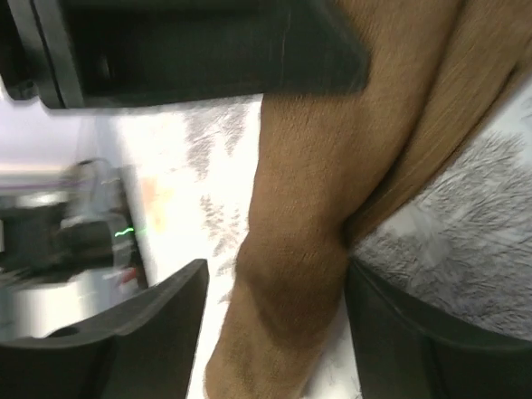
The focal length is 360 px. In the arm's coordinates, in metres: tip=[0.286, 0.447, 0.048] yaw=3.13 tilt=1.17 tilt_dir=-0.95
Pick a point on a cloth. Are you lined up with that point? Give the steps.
Cloth: pixel (344, 160)
Going straight down, the gripper lands at: (275, 266)
Error right in the image ≈ 0.041 m
Error up in the image ≈ 0.039 m
Image right, in the arm's axes = (cos(yaw), sin(yaw)) = (cos(3.13), sin(3.13)) = (-1.000, 0.012)
Image up, in the arm's axes = (-sin(yaw), cos(yaw)) = (-0.012, -1.000)
Move = error right · image right + error up · image up = 0.041 · (-1.000, 0.012) + 0.039 · (-0.012, -1.000) = (-0.041, -0.039) m
Goal = tip + move = (0.286, 0.447) + (-0.041, -0.039) = (0.245, 0.408) m
Distance to move = √((-0.041)² + (-0.039)²) = 0.057 m
Lined up (within 0.02 m)? 0.057 ≥ 0.02, so no
